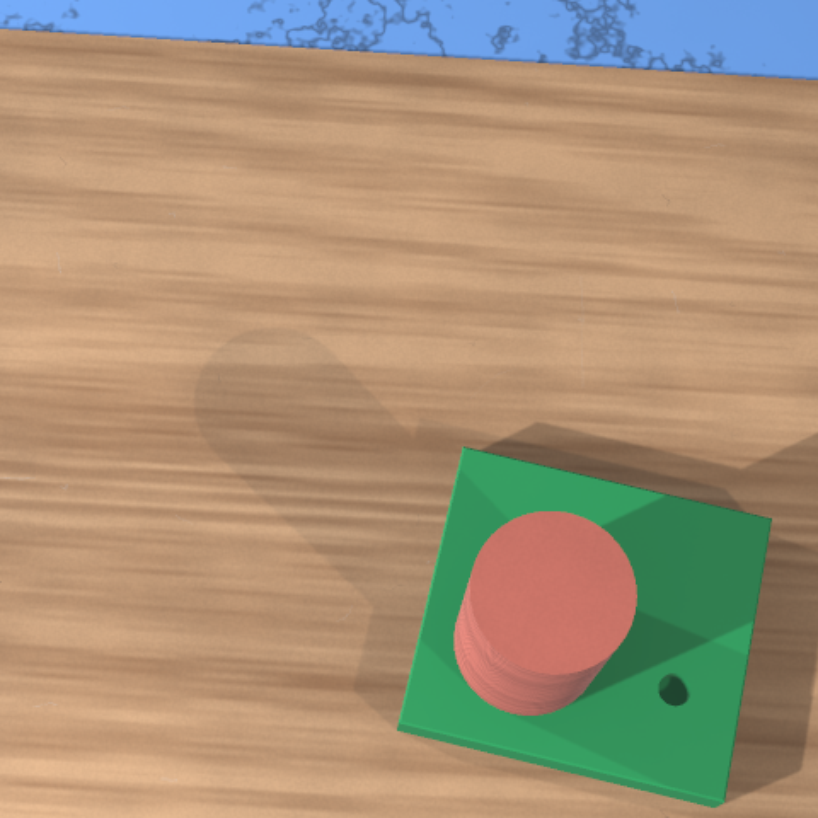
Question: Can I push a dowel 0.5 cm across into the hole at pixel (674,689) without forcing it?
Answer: yes

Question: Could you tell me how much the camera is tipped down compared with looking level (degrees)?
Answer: 70°

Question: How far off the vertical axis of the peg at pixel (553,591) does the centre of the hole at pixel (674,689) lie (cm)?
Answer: 3.4 cm

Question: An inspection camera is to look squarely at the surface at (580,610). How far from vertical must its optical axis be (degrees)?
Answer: 0°

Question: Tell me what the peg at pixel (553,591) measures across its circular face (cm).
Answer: 3.3 cm

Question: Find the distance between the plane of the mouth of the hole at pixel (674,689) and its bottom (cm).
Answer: 0.4 cm

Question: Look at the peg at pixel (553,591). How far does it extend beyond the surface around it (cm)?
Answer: 4.8 cm

